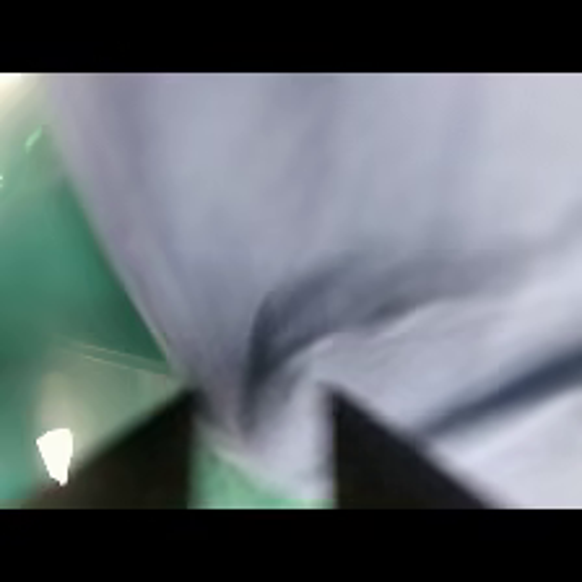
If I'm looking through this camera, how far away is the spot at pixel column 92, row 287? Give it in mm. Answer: About 161 mm
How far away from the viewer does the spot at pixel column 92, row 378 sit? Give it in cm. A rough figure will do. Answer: About 17 cm
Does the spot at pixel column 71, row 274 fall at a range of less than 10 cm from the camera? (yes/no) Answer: No
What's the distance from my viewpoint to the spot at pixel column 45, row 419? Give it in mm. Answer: About 175 mm
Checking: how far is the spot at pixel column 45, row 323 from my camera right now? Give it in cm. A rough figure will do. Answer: About 16 cm
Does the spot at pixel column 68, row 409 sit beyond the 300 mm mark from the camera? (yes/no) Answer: No
